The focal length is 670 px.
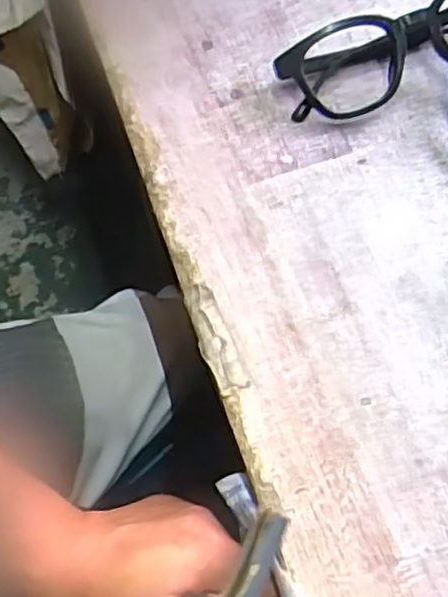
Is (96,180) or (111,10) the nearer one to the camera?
(111,10)

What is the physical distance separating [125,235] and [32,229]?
0.554 feet

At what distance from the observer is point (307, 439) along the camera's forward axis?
1.005ft

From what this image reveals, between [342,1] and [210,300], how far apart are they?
0.200 m

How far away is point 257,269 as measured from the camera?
1.106 ft

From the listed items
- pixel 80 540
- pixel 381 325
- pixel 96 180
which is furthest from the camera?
pixel 96 180

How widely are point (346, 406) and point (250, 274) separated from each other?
0.259 ft

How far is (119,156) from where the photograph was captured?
1142 mm

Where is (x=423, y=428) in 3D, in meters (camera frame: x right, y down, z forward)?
(0.089, 0.059, 0.309)

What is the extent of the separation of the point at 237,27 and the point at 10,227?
2.837ft

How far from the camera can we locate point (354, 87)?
378 mm

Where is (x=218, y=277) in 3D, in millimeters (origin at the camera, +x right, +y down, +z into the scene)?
(-3, -10, 336)

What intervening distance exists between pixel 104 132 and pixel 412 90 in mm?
561

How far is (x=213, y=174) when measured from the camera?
0.357 meters

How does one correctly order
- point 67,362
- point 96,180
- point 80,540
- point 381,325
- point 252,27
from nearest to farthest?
point 80,540
point 381,325
point 252,27
point 67,362
point 96,180

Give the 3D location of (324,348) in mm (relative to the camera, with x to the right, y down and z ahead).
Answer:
(47, 24, 322)

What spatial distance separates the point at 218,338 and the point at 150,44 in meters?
0.180

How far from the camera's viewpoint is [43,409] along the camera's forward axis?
48.5 cm

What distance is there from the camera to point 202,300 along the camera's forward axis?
33.0 centimetres

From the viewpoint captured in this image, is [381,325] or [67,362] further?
[67,362]

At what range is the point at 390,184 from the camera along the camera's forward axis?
1.168ft

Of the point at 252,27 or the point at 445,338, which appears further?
the point at 252,27

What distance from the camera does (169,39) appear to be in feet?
1.271
